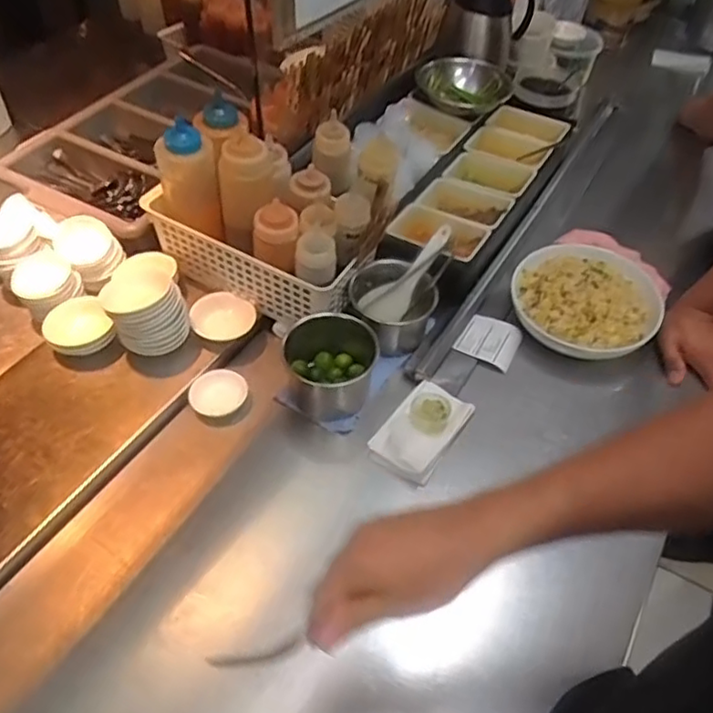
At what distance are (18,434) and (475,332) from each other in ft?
1.960

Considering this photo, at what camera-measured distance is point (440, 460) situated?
0.784m

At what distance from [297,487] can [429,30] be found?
834 mm

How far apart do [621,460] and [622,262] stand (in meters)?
0.596

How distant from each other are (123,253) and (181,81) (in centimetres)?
44.2

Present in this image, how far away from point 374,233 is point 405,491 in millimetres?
327

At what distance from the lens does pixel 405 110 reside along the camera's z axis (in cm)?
108.2

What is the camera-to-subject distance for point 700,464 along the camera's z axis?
420mm

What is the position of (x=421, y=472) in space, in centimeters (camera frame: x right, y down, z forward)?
(7.8, 13.8, 75.7)

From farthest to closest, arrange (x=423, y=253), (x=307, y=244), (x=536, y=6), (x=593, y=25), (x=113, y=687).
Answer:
(x=593, y=25)
(x=536, y=6)
(x=423, y=253)
(x=307, y=244)
(x=113, y=687)

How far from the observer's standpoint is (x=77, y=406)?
31.92 inches

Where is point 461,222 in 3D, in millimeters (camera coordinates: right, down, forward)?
(157, -198, 943)

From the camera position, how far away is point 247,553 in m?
0.713

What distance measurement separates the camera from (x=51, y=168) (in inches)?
42.49

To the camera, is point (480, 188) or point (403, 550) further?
point (480, 188)

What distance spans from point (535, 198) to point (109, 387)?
0.715m

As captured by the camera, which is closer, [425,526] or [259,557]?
[425,526]

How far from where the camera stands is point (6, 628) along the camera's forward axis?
66.8 cm

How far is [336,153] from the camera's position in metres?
0.900

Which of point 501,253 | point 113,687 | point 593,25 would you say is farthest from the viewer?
point 593,25

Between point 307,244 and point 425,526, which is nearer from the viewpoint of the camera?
point 425,526

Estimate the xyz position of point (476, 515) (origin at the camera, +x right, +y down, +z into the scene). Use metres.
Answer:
(0.083, 0.110, 0.439)

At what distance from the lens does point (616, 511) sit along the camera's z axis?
1.411 ft
